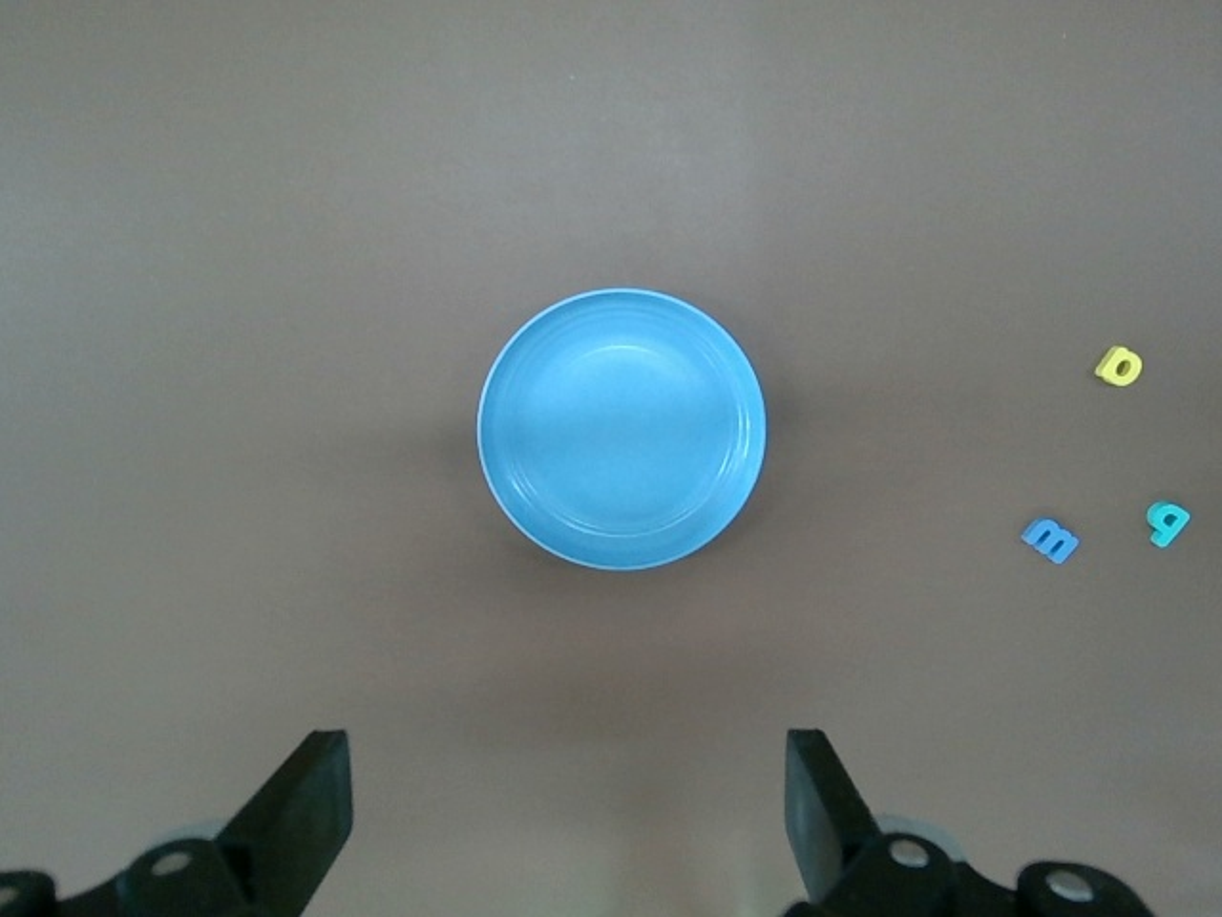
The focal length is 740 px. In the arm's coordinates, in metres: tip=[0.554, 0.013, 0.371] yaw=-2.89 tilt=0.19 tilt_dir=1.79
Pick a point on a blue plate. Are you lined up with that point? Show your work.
Blue plate: at (621, 428)
Where the gripper would land: (604, 408)
Offset right in the image: about 0.012 m
Offset up in the image: about -0.015 m
Image right, in the arm's axes = (cos(yaw), sin(yaw)) = (cos(-2.89), sin(-2.89)) = (-0.969, -0.249)
Image up, in the arm's axes = (-sin(yaw), cos(yaw)) = (0.249, -0.969)
Move = offset right * image right + offset up * image up = 0.012 * (-0.969, -0.249) + (-0.015) * (0.249, -0.969) = (-0.015, 0.012) m
Goal = tip + move = (0.554, 0.013) + (-0.015, 0.012) = (0.539, 0.025) m
Length of the move = sqrt((-0.015)^2 + 0.012^2) = 0.019 m
Lined up (within 0.02 m)? 0.019 < 0.02, so yes
